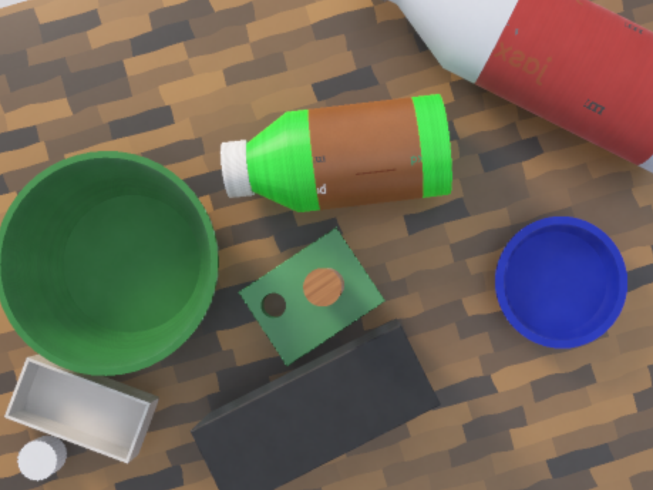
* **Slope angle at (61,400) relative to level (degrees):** 0
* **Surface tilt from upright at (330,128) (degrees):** 64
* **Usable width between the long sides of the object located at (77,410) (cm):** 3.1
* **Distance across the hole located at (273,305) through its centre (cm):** 1.4
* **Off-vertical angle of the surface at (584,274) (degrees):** 90
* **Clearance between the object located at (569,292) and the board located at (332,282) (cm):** 6.1
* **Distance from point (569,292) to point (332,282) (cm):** 15.1
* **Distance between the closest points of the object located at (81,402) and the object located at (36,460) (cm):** 0.7
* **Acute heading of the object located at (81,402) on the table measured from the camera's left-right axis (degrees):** 20
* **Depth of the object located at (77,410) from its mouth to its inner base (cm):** 1.9
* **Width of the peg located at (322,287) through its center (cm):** 1.8
